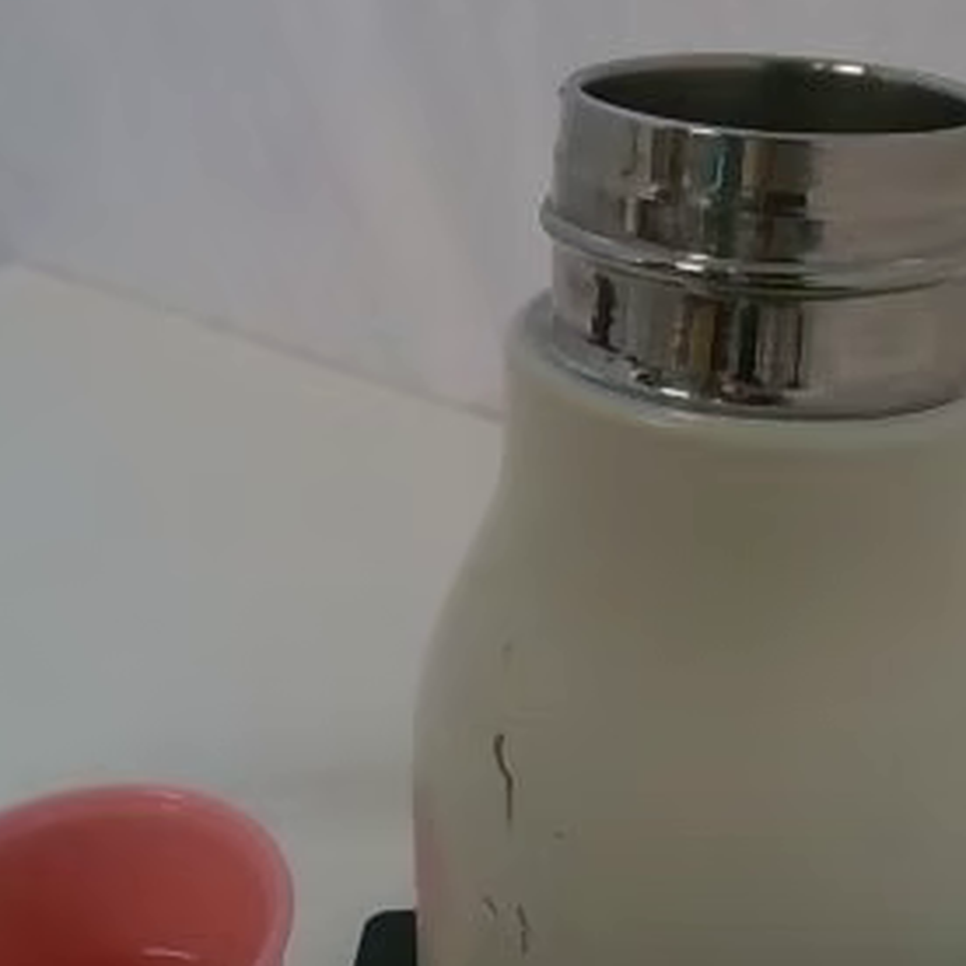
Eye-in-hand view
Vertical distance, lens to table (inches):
9.8
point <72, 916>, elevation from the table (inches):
2.5
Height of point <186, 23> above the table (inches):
5.9
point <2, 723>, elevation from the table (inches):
0.0
